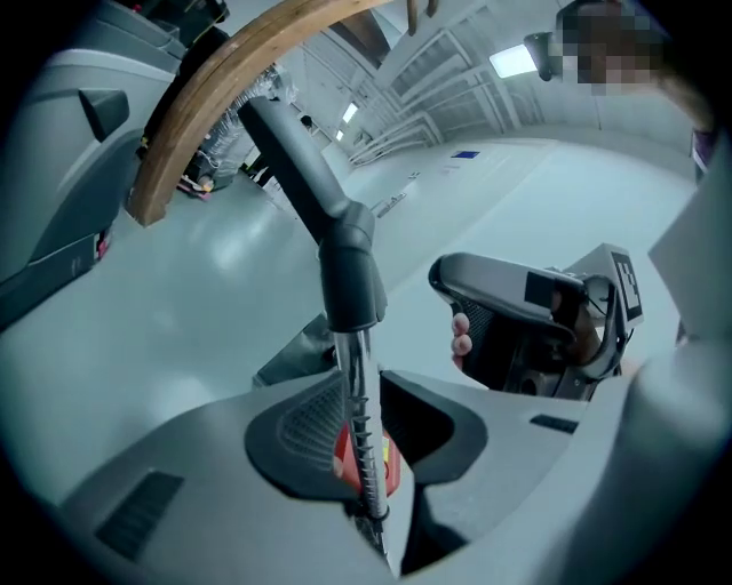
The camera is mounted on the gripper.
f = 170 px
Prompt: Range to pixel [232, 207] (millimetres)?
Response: 1188 millimetres

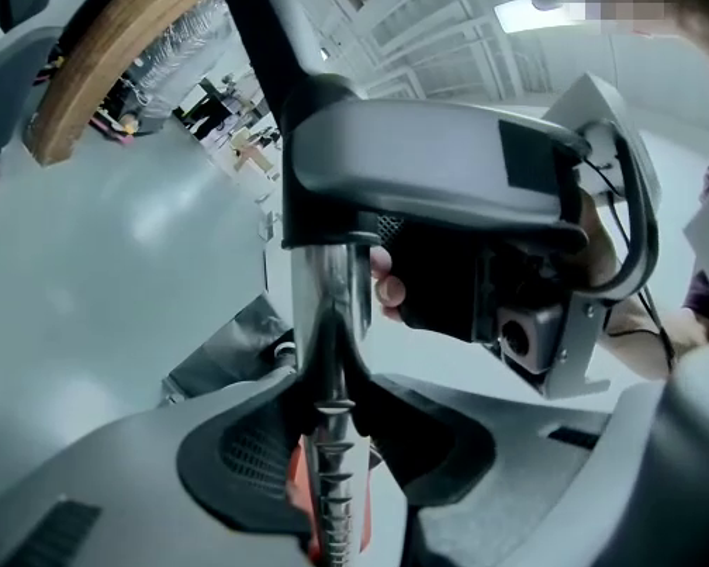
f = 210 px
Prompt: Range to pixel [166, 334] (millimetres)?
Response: 508 millimetres

